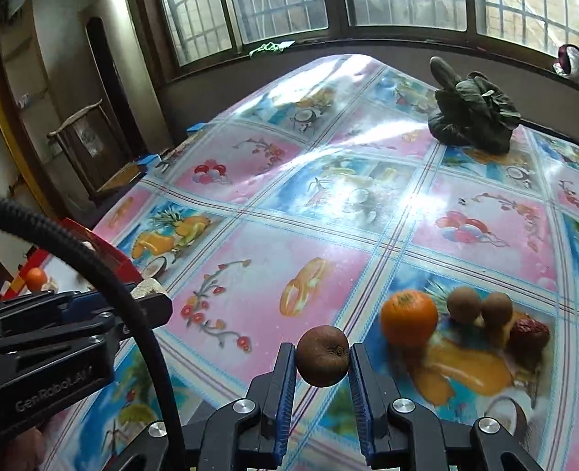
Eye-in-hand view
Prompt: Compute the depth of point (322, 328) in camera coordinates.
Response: 4in.

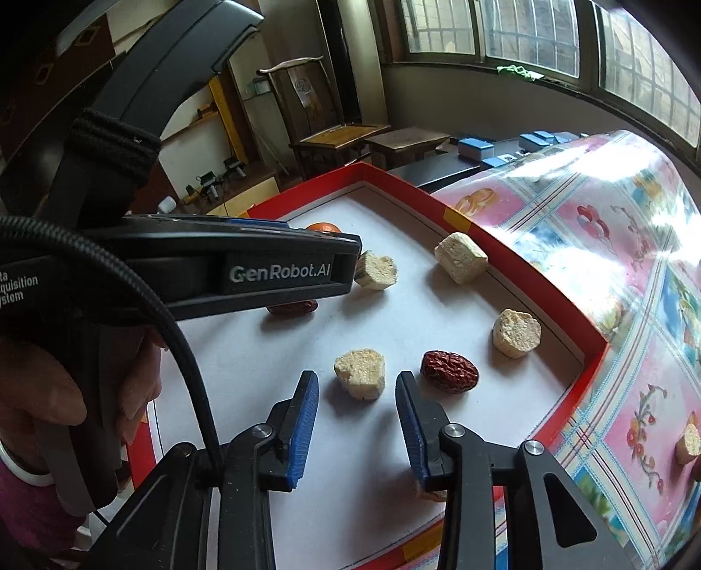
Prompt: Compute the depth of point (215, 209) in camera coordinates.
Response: 51in.

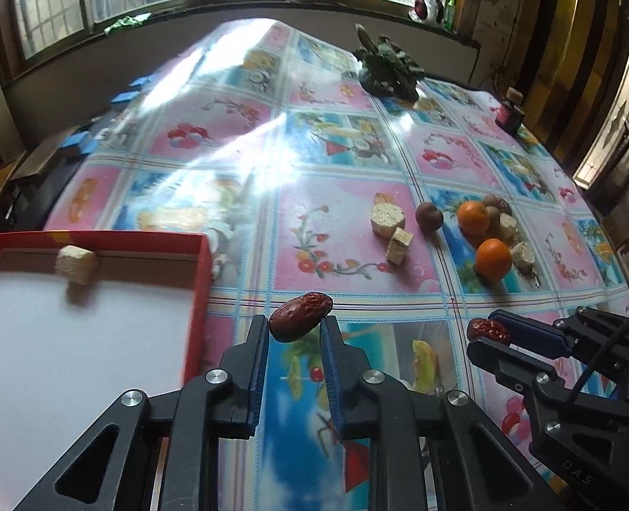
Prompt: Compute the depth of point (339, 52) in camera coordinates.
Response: 19in.

